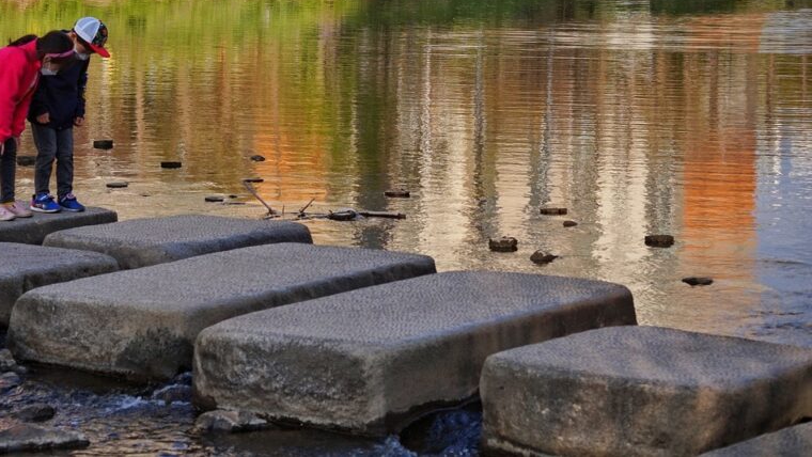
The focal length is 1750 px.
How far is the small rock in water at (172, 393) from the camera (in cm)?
732.0
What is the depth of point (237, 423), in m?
6.855
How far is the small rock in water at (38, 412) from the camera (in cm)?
703.9
